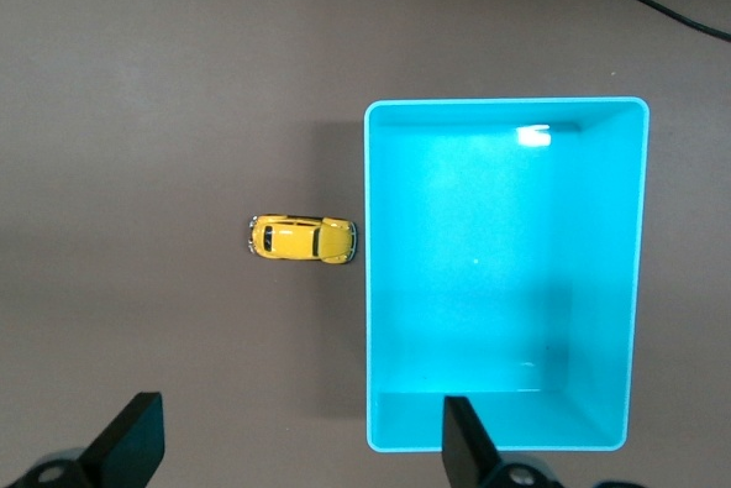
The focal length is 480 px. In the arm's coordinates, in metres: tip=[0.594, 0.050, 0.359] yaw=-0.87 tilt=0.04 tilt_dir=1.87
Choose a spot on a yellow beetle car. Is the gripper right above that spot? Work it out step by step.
Yellow beetle car: pixel (279, 236)
Going straight down, the gripper lands at: (336, 257)
Offset right in the picture ≈ -0.057 m
Offset up in the picture ≈ 0.024 m
Picture right, in the arm's axes = (cos(yaw), sin(yaw)) = (cos(-0.87), sin(-0.87)) = (0.645, -0.764)
Picture up, in the arm's axes = (-sin(yaw), cos(yaw)) = (0.764, 0.645)
Move = offset right × picture right + offset up × picture up = -0.057 × (0.645, -0.764) + 0.024 × (0.764, 0.645) = (-0.018, 0.059) m
Goal = tip + move = (0.594, 0.050) + (-0.018, 0.059) = (0.576, 0.109) m
Length of the move = √((-0.018)² + 0.059²) = 0.062 m
Lined up (within 0.02 m)? 0.062 ≥ 0.02, so no
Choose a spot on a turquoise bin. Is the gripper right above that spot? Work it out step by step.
Turquoise bin: pixel (504, 203)
Going straight down, the gripper lands at: (336, 257)
Offset right in the picture ≈ 0.181 m
Offset up in the picture ≈ 0.054 m
Picture right, in the arm's axes = (cos(yaw), sin(yaw)) = (cos(-0.87), sin(-0.87)) = (0.645, -0.764)
Picture up, in the arm's axes = (-sin(yaw), cos(yaw)) = (0.764, 0.645)
Move = offset right × picture right + offset up × picture up = 0.181 × (0.645, -0.764) + 0.054 × (0.764, 0.645) = (0.158, -0.103) m
Goal = tip + move = (0.594, 0.050) + (0.158, -0.103) = (0.752, -0.053) m
Length of the move = √(0.158² + (-0.103)²) = 0.189 m
Lined up (within 0.02 m)? 0.189 ≥ 0.02, so no
